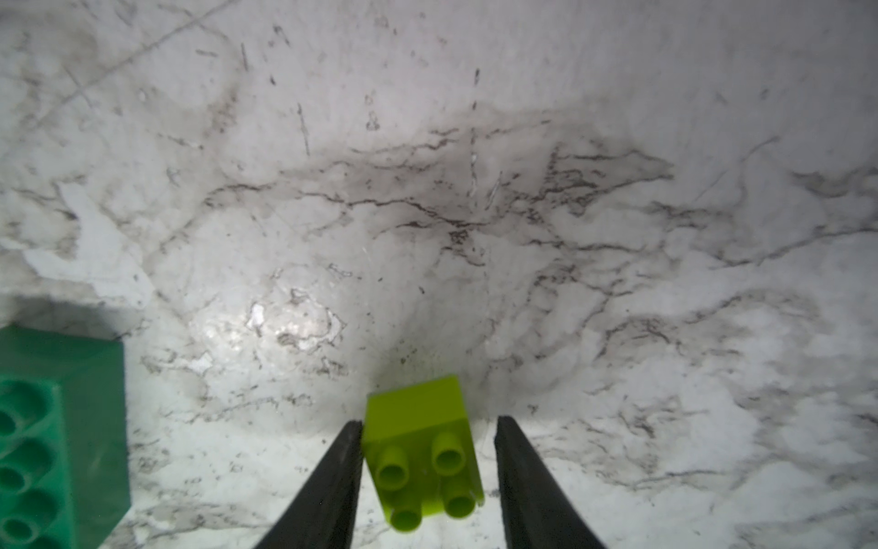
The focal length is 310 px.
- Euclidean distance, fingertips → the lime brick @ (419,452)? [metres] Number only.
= 0.010
